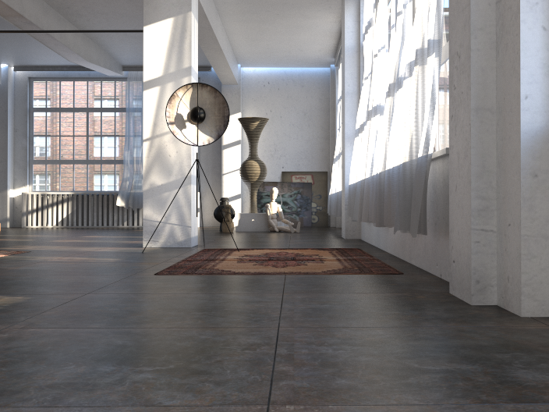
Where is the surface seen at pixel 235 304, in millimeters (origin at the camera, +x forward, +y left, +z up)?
(3464, 195, -492)

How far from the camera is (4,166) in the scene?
1719 centimetres

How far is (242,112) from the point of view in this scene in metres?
17.4

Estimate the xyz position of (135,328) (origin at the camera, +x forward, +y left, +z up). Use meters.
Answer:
(2.80, 0.56, -0.49)

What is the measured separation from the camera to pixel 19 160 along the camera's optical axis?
17.5 m

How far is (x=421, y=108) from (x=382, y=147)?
1422 millimetres

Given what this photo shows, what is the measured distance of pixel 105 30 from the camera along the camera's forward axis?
11.3 metres

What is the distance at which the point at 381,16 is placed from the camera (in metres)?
7.55

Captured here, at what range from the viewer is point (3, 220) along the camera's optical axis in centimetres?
1719

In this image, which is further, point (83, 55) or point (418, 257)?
point (83, 55)

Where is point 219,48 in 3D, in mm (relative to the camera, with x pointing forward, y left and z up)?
(13020, 1033, 2956)

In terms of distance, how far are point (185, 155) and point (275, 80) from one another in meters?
9.31

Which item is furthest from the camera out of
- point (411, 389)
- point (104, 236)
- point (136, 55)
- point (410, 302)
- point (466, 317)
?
point (136, 55)

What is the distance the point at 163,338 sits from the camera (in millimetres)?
2592

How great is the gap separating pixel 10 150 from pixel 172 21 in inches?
408

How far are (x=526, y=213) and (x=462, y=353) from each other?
1.00m

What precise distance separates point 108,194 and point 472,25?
590 inches

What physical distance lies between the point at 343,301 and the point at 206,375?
1635mm

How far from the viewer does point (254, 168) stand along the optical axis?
1400cm

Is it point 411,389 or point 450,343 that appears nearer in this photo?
point 411,389

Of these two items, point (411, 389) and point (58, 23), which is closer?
point (411, 389)

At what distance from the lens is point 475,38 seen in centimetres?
338

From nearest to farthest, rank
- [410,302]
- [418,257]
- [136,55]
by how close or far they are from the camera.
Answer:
[410,302] → [418,257] → [136,55]
